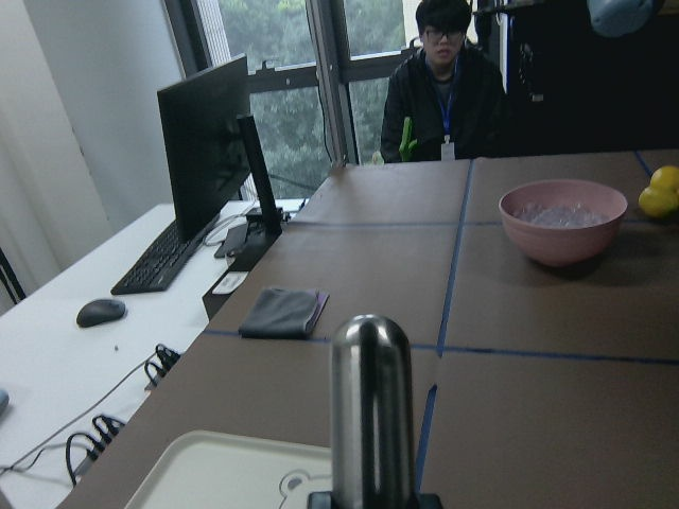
[INFO] lens-to-point x=90, y=332 distance: 100.5 centimeters
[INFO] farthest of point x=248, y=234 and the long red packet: can't see any long red packet
